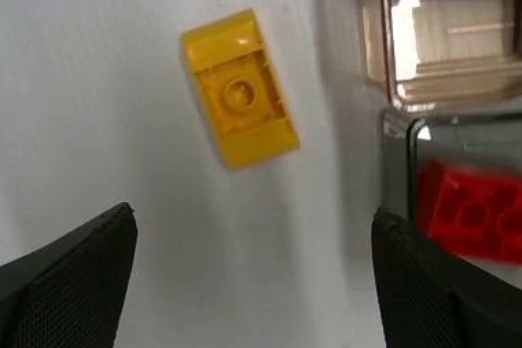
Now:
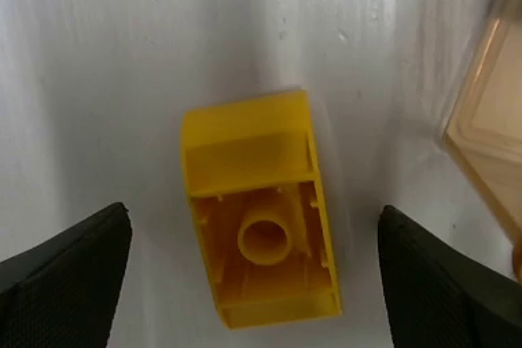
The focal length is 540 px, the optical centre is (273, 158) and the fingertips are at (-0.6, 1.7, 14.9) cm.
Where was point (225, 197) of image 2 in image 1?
[213, 68]
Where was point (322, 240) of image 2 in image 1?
[273, 86]
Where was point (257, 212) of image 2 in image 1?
[233, 74]
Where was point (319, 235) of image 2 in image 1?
[272, 84]
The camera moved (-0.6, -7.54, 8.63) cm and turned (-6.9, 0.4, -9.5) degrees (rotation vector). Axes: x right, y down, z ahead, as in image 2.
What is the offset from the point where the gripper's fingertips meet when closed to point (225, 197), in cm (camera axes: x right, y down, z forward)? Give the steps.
Match in image 1: (213, 68)
Lens distortion: small
Without the rotation = (213, 68) rotated by (6.9, -0.4, 9.5) degrees = (229, -10)
Parallax in y = -10 - 197 = -207 px
Pixels from centre = -10 - 158 = -168 px
Depth = (focal length × move down - pixels from centre × move ahead) / parallax = (540 × (-7.54) - (-168) × 8.63) / (-207) = (-4071.6 - (-1449.84)) / (-207) = -2621.76 / (-207) = 12.7 cm
Right of the camera = (x - centre x) × depth / focal length = (225 - 273) × 12.7 / 540 = -1.1 cm
Down from the camera = (y - centre y) × depth / focal length = (197 - 158) × 12.7 / 540 = 0.9 cm
From the fingertips = (right, down, depth) - fingertips = (-1.1, 0.9, 12.7) - (-0.6, 1.7, 14.9) = (-0.5, -0.8, -2.2) cm
Between the fingers? no
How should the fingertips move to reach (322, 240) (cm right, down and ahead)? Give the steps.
Match in image 1: (273, 86)
Lens distortion: small
Without the rotation = (273, 86) rotated by (6.9, -0.4, 9.5) degrees = (287, 19)
Parallax in y = 19 - 240 = -221 px
Pixels from centre = 19 - 158 = -139 px
Depth = (focal length × move down - pixels from centre × move ahead) / parallax = (540 × (-7.54) - (-139) × 8.63) / (-221) = (-4071.6 - (-1199.57)) / (-221) = -2872.03 / (-221) = 13.0 cm
Right of the camera = (x - centre x) × depth / focal length = (322 - 273) × 13.0 / 540 = 1.2 cm
Down from the camera = (y - centre y) × depth / focal length = (240 - 158) × 13.0 / 540 = 2.0 cm
From the fingertips = (right, down, depth) - fingertips = (1.2, 2.0, 13.0) - (-0.6, 1.7, 14.9) = (1.8, 0.3, -1.9) cm
Between the fingers? maybe
